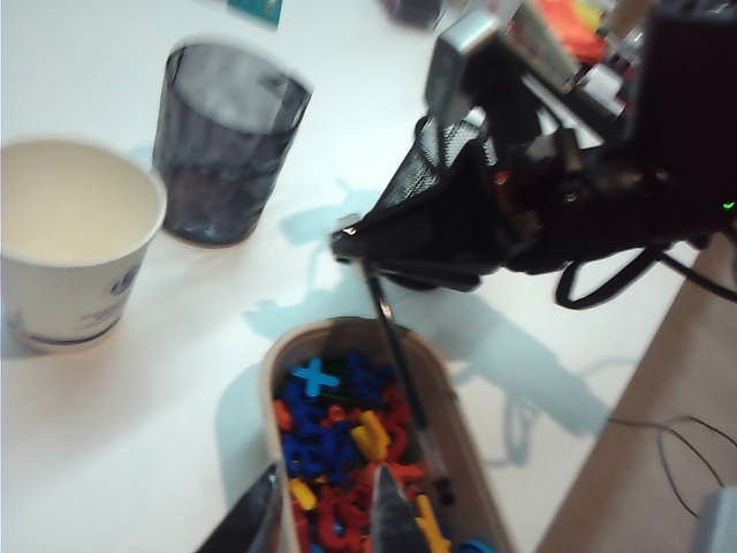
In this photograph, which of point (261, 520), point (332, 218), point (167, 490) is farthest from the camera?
point (332, 218)

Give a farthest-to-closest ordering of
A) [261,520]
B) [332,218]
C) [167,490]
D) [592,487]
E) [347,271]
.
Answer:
[592,487] > [332,218] > [347,271] > [167,490] > [261,520]

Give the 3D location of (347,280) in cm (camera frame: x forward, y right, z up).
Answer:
(37.8, -2.3, -0.2)

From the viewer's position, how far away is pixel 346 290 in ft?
1.219

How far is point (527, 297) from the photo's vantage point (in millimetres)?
458

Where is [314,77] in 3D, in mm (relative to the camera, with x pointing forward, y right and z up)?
(513, -62, 196)

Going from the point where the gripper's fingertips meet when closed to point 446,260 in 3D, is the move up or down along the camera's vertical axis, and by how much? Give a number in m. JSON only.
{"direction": "up", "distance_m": 0.046}

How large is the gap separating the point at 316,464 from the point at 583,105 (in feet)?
2.263

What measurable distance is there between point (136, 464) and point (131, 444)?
0.034 feet

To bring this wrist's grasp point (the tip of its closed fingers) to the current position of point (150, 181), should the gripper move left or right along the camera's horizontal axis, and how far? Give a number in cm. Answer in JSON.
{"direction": "left", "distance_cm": 9.7}

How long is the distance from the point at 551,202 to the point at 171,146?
0.664 ft

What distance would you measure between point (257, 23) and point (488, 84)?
13.40 inches

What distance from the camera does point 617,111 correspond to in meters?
0.780

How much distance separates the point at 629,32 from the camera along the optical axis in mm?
1057

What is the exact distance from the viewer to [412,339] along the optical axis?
1.005 feet

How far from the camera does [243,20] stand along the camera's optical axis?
516mm

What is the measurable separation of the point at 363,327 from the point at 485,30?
0.553ft

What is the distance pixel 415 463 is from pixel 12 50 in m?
0.391

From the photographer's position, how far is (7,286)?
8.61 inches

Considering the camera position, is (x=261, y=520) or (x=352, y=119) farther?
(x=352, y=119)

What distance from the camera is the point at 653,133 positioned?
0.778 ft

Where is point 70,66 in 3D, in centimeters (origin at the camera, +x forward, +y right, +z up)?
(38.1, -22.3, 15.4)

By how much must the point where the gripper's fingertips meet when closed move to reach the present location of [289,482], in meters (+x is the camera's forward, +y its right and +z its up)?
(0.154, -0.033, -0.059)

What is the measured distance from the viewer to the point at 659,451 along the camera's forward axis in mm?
1613

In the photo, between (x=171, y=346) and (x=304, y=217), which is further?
(x=304, y=217)

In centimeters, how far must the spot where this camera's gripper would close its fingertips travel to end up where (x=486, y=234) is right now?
17.3
